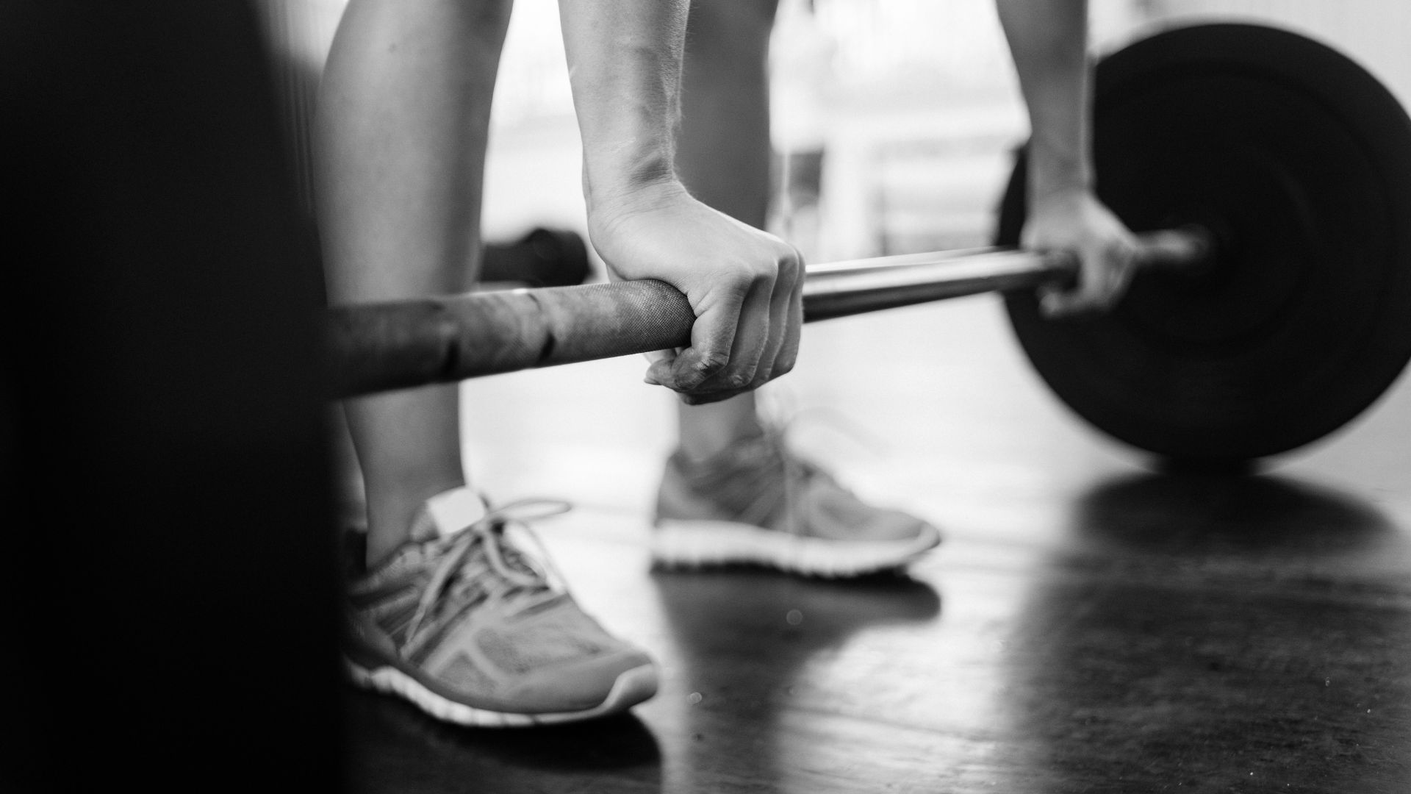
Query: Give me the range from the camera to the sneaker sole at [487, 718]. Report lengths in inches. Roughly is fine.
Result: Approximately 51 inches.
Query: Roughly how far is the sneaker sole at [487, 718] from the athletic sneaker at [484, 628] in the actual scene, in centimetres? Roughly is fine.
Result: 7 centimetres
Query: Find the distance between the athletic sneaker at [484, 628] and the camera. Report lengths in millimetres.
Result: That's 1345 millimetres.
